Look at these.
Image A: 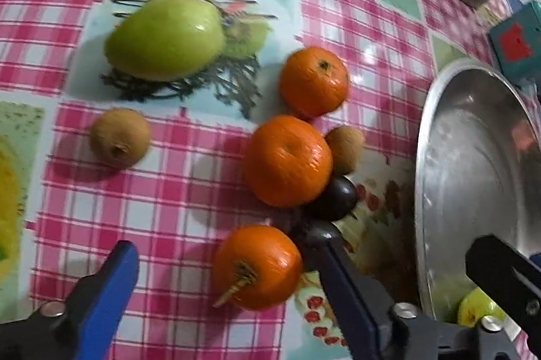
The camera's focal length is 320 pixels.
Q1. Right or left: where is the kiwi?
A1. Left

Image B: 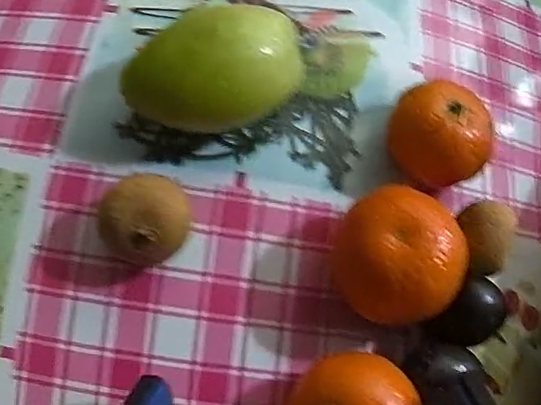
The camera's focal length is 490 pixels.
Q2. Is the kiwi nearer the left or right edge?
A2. Left

